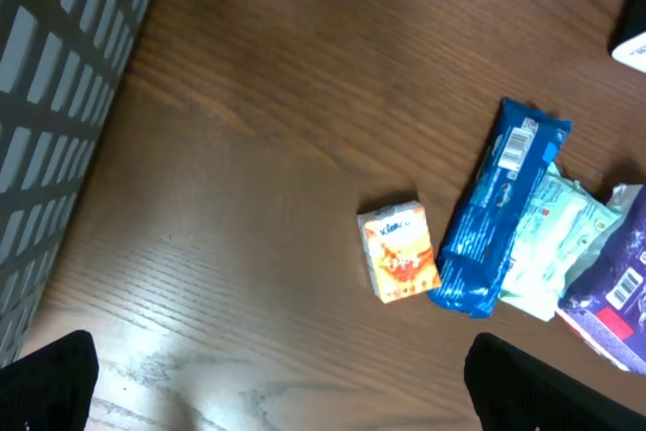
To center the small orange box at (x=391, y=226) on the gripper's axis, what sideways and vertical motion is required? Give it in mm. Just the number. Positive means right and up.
(91, -73)
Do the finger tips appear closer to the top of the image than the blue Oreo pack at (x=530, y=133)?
no
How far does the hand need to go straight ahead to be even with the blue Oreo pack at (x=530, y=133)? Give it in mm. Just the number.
247
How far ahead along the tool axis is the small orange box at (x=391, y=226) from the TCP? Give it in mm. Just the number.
206
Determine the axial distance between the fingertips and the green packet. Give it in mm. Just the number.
222
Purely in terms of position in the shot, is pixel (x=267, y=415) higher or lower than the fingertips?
lower
